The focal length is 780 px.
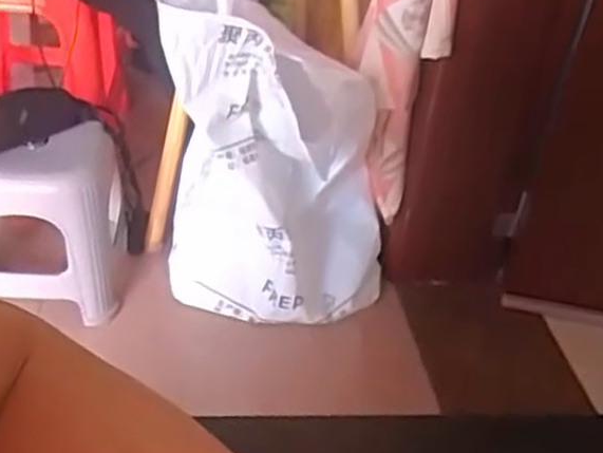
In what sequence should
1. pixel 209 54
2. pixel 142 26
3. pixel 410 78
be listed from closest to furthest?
pixel 209 54 → pixel 410 78 → pixel 142 26

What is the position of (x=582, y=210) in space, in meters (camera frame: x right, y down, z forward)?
(0.555, -0.035, 1.581)

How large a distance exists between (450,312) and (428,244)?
0.153 meters

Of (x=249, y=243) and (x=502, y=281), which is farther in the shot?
(x=502, y=281)

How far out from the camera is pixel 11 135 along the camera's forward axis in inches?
50.63

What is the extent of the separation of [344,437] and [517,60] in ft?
4.150

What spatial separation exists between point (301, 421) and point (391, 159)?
1.135 meters

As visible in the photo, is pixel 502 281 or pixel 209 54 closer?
pixel 209 54

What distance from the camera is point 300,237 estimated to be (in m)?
1.518

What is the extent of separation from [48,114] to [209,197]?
1.078 feet

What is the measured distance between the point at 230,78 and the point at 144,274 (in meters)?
0.531

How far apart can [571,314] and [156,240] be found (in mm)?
859

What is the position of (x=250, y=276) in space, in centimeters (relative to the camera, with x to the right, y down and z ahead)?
(-9.5, 8.9, 145.3)

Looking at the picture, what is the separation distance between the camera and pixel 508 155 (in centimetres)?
159.7

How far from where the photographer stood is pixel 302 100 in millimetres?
1286

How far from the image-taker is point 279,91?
1277 mm

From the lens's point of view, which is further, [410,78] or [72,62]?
[72,62]

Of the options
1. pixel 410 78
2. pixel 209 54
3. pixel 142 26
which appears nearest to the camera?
pixel 209 54

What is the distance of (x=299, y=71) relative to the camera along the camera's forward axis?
1235mm

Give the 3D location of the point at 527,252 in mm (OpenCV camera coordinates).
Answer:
(461, 50, 1636)

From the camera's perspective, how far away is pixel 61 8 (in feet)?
5.036

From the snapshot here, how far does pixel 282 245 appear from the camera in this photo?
1.397 meters

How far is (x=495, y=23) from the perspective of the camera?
149.0cm
